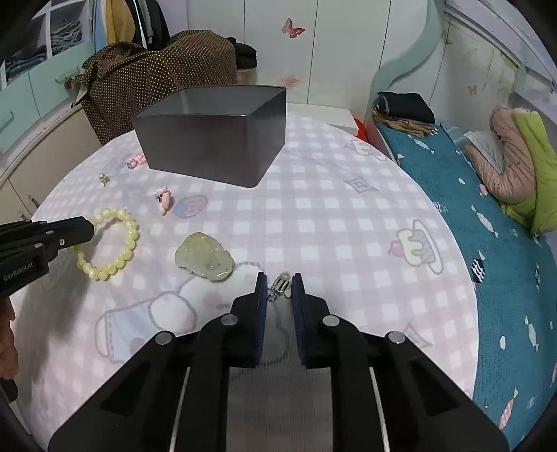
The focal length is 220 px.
### Can you estimate how wide the pale green jade pendant located at (204,257) actually is, in cm? Answer in a sentence.
I'd put it at 2.7 cm.

### how far is the small silver clip earring located at (281,283) from the pale green jade pendant located at (204,257) in real life
Measure in cm. Answer in a sentence.
I'd say 5.2 cm.

### If I'm looking through this camera, how far away is the small silver clip earring located at (281,283), in cm? Answer in a sentence.
I'd estimate 13.1 cm.

### i need the depth for the pale green jade pendant located at (204,257)
Measure in cm. Answer in a sentence.
I'd estimate 13.4 cm.

